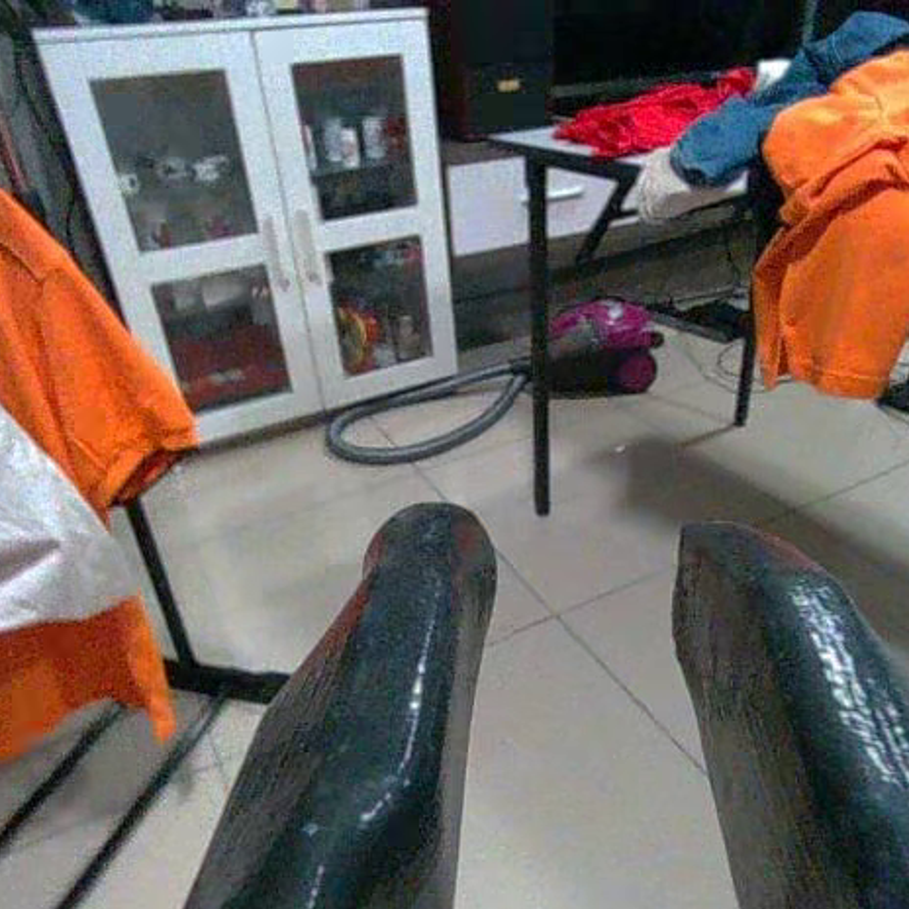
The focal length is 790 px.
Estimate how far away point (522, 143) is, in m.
1.14
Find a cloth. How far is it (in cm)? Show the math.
Location: (637, 126)
Edge pixels: (575, 141), (746, 92)
Size in the image = √((746 − 575)² + (141 − 92)²) = 178 px
Real size ≈ 24.4 cm
Distance = focal length × real size / size in the image = 790 × 24.4 / 178 = 108.3 cm
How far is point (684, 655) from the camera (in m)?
0.09
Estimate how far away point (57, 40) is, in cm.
132.8
